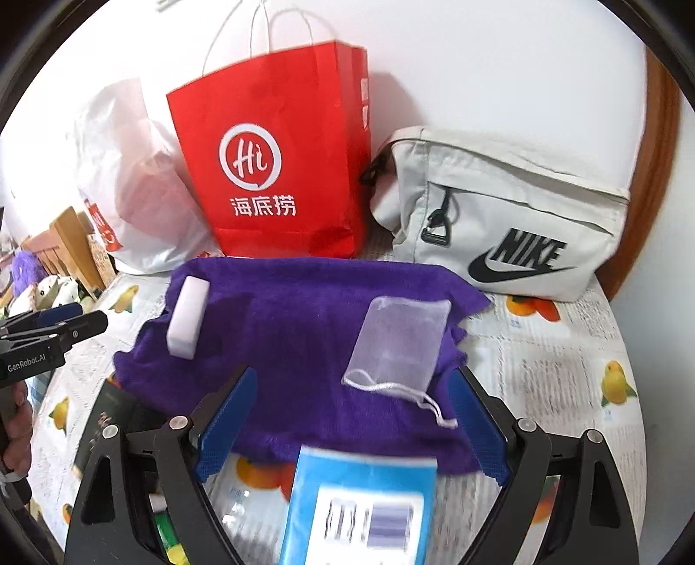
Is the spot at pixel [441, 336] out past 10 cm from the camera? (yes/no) yes
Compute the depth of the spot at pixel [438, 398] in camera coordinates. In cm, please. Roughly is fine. Somewhere near 20 cm.
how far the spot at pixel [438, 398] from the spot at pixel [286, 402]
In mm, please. Estimated: 134 mm.
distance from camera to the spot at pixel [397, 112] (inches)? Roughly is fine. Roughly 12 in from the viewpoint.
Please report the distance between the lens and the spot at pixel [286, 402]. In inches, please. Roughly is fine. Its depth is about 9 in.
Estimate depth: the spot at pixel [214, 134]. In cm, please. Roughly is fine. Its depth is about 24 cm.
